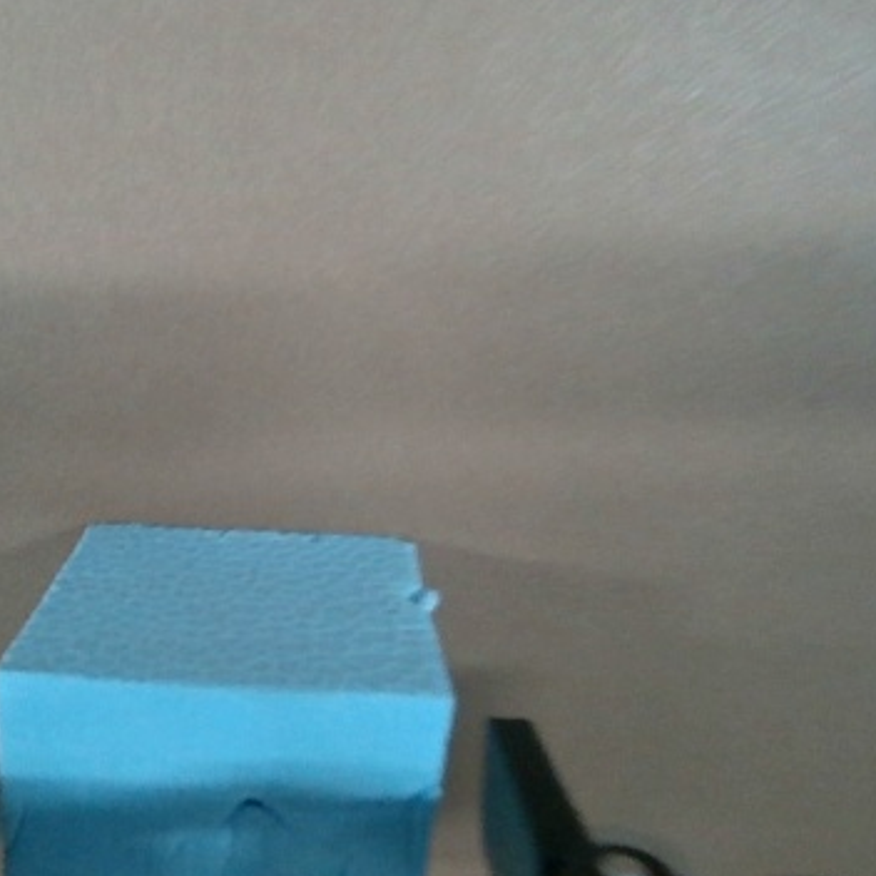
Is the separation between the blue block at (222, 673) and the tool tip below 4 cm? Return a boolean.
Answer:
false
